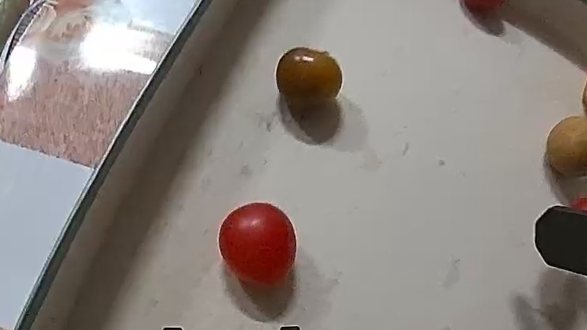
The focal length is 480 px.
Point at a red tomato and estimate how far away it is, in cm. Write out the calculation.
Pixel: (255, 235)
Edge pixels: (257, 202), (257, 283)
Size in pixels = 283 - 202 = 81 px
True size ≈ 2.3 cm
Depth = focal length * true size / size in pixels = 480 * 2.3 / 81 = 13.6 cm
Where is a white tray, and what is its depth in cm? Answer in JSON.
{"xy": [421, 295], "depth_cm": 15.0}
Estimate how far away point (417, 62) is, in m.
0.182
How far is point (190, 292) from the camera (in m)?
0.147
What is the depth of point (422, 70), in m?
0.180
